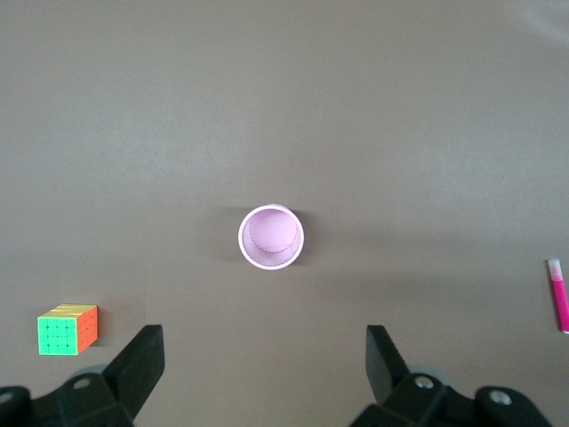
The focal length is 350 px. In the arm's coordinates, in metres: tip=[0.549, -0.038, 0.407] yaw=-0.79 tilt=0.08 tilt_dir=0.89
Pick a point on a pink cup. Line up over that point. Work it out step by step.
Pink cup: pixel (272, 237)
Spot straight below the gripper: (282, 255)
Gap right in the image ≈ -0.018 m
Gap up in the image ≈ 0.025 m
Image right, in the arm's axes = (cos(yaw), sin(yaw)) = (cos(-0.79), sin(-0.79)) = (0.704, -0.710)
Image up, in the arm's axes = (-sin(yaw), cos(yaw)) = (0.710, 0.704)
Move = gap right × image right + gap up × image up = -0.018 × (0.704, -0.710) + 0.025 × (0.710, 0.704) = (0.005, 0.030) m
Goal = tip + move = (0.549, -0.038) + (0.005, 0.030) = (0.554, -0.008) m
Length of the move = √(0.005² + 0.030²) = 0.030 m
Already lined up (within 0.02 m)? 0.030 ≥ 0.02, so no
